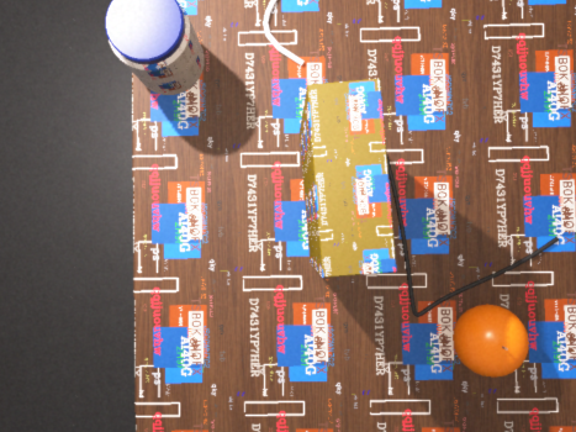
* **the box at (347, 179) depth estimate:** 45 cm
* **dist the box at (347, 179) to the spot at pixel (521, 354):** 31 cm
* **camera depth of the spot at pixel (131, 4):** 54 cm
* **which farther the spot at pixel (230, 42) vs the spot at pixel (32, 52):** The spot at pixel (32, 52)
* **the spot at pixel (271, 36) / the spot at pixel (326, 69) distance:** 8 cm
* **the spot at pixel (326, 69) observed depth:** 67 cm
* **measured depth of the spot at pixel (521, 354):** 60 cm
